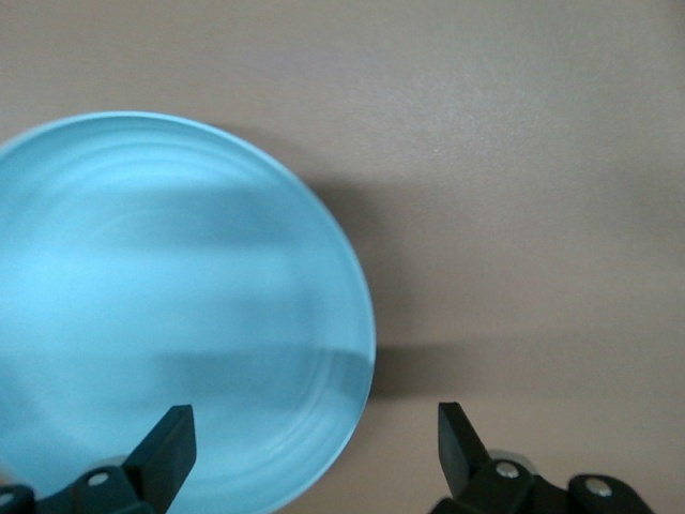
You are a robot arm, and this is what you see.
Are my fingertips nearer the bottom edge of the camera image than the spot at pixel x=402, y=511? No.
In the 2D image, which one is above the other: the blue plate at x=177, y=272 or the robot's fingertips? The blue plate at x=177, y=272 appears above the robot's fingertips in the 2D image.
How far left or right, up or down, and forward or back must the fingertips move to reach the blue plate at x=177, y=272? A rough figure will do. 0.07 metres left, 0.05 metres up and 0.04 metres forward in the gripper frame.
